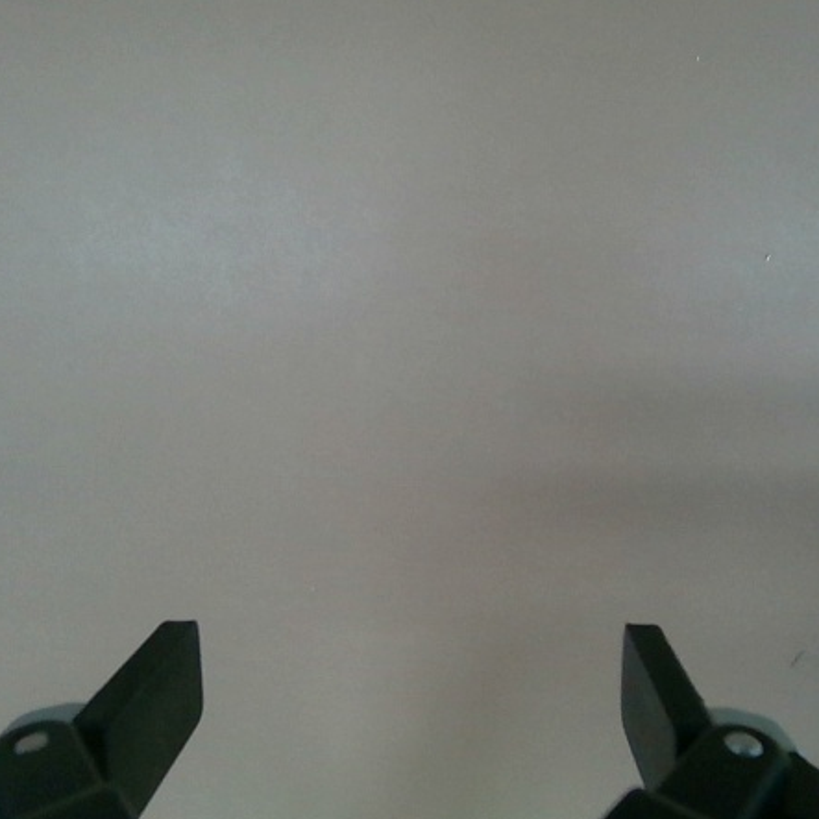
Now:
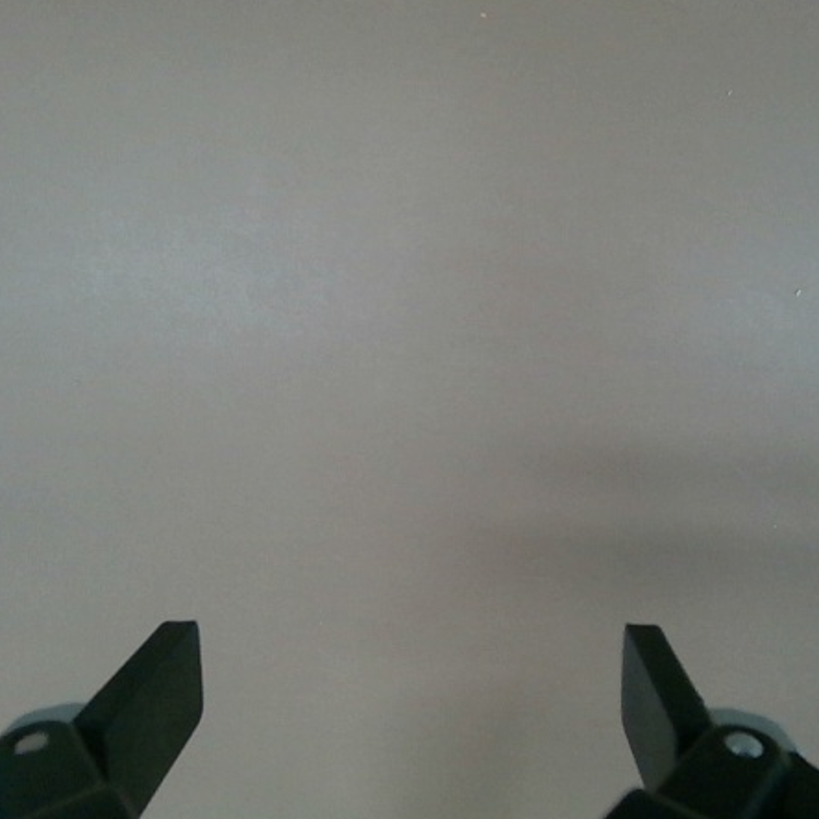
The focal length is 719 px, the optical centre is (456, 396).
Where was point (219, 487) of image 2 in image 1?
[209, 463]
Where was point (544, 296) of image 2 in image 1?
[518, 269]
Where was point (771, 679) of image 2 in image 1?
[744, 630]
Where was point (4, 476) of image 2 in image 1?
[4, 459]
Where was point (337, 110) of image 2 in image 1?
[307, 89]
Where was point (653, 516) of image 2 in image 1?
[629, 480]
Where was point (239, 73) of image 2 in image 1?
[208, 55]
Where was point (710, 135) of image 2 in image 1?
[680, 103]
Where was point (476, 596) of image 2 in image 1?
[460, 560]
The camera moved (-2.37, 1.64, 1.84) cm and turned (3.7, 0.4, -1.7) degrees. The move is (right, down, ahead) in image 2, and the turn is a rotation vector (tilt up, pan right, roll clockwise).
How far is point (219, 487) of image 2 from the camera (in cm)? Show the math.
Same point in image 1: (209, 463)
Lens distortion: small
Corrected for the turn = (209, 463) rotated by (-3.7, -0.4, 1.7) degrees = (199, 503)
Parallax in x = 199 - 219 = -20 px
Pixels from centre = 199 - 456 = -257 px
Depth = (focal length * move right - pixels from centre * move ahead) / parallax = (719 * (-2.37) - (-257) * 1.84) / (-20) = (-1704.03 - (-472.88)) / (-20) = -1231.15 / (-20) = 61.6 cm
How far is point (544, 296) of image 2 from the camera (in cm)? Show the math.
Same point in image 1: (518, 269)
Lens distortion: small
Corrected for the turn = (518, 269) rotated by (-3.7, -0.4, 1.7) degrees = (515, 318)
Parallax in x = 515 - 544 = -29 px
Pixels from centre = 515 - 456 = 59 px
Depth = (focal length * move right - pixels from centre * move ahead) / parallax = (719 * (-2.37) - 59 * 1.84) / (-29) = (-1704.03 - 108.56) / (-29) = -1812.59 / (-29) = 62.5 cm
